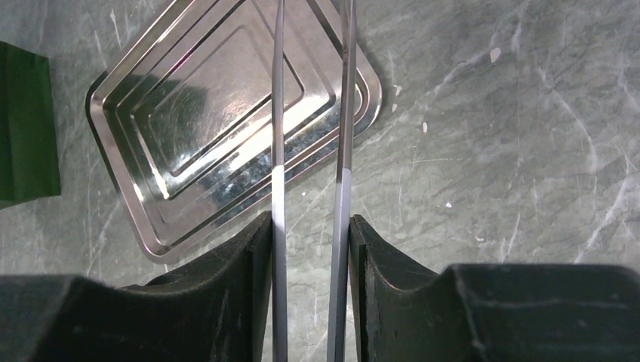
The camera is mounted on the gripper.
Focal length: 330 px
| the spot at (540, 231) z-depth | 24 centimetres. |
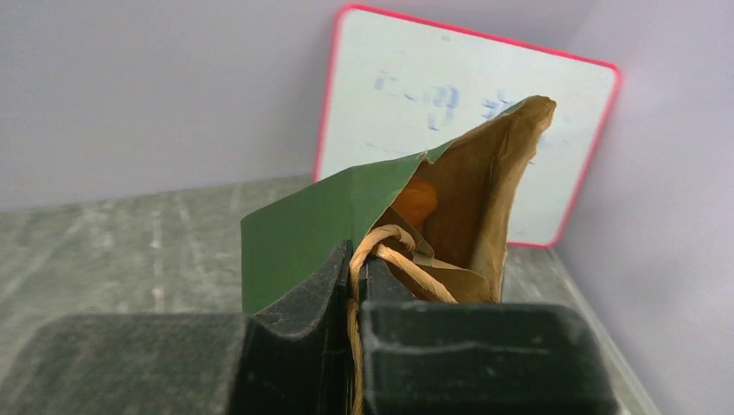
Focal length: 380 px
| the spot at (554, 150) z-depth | 57 centimetres. |
